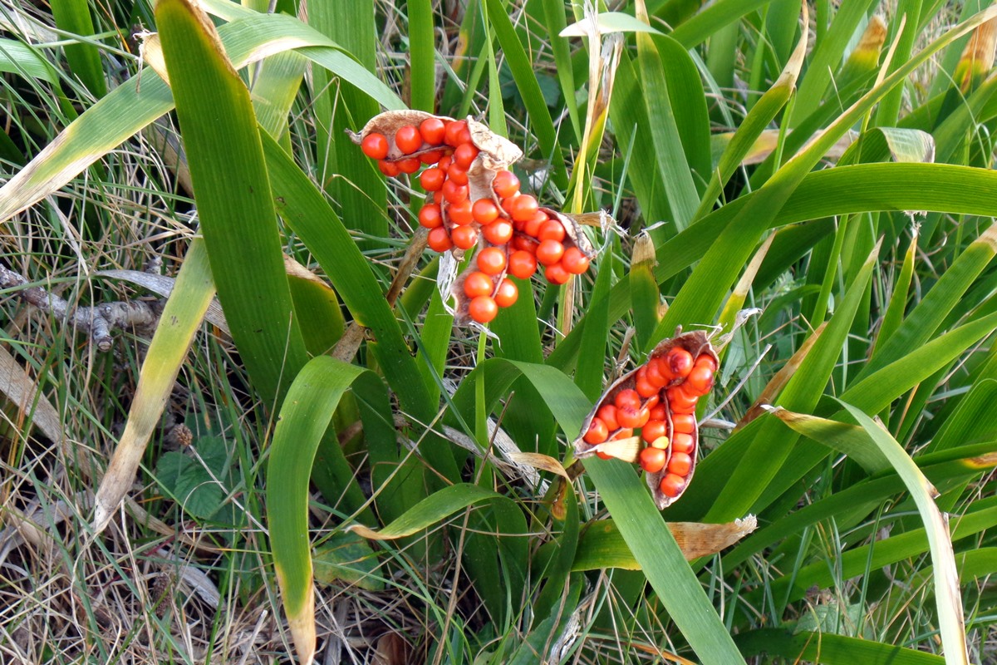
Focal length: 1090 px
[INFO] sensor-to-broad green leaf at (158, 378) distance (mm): 331
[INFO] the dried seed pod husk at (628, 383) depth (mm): 297
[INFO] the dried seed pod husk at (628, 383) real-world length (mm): 48
